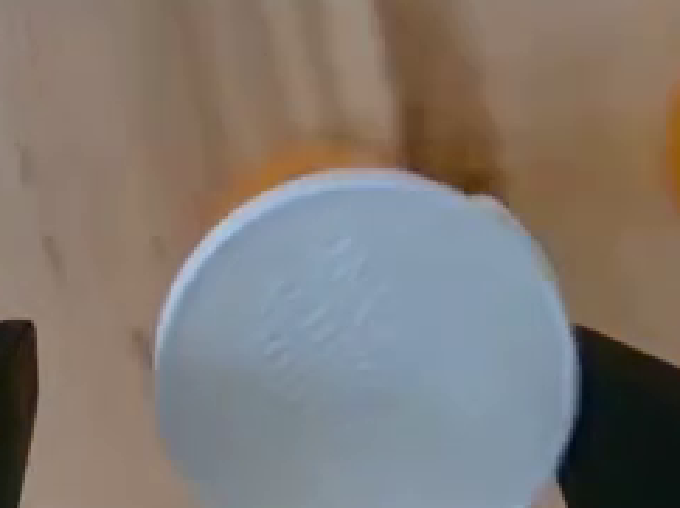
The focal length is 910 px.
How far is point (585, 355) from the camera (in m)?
0.095
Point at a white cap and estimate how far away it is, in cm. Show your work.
Location: (363, 343)
Opposite edges: (158, 376), (574, 376)
Span in the image = 574 - 158 = 416 px
Actual span: about 4.0 cm
Depth = focal length * actual span / span in the image = 910 * 4.0 / 416 = 8.8 cm
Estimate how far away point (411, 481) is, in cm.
8.8
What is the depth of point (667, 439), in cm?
8.0
